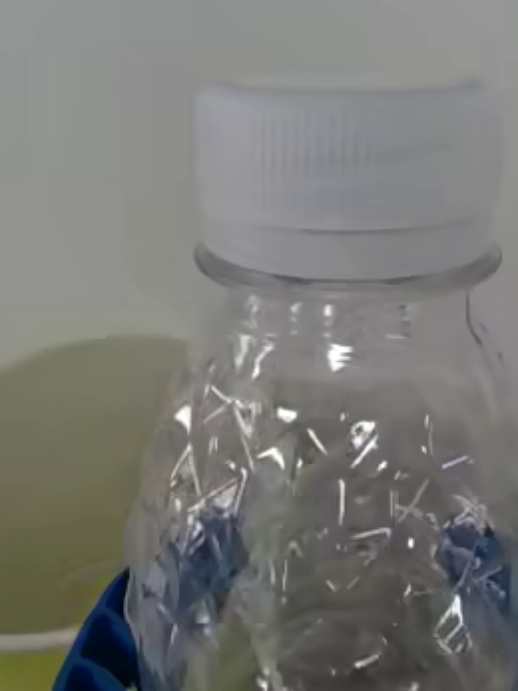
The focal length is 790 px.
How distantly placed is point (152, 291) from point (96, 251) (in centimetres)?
3.9

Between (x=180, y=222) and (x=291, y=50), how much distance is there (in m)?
0.121

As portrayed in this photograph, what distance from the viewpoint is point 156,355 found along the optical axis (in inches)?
19.44

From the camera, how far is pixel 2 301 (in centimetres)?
52.5

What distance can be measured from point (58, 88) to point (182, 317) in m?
0.143

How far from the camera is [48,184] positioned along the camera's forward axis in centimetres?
44.4

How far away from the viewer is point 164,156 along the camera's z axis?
39.7cm

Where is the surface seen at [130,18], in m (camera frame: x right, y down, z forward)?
(-0.059, -0.150, 0.359)

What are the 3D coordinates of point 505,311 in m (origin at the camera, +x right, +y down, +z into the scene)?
(0.116, -0.016, 0.362)

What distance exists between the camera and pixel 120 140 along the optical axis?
1.326 ft

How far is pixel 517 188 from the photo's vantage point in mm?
320

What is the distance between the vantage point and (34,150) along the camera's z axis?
17.04 inches

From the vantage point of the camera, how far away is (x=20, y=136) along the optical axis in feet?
1.412

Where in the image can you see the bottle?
(347,464)
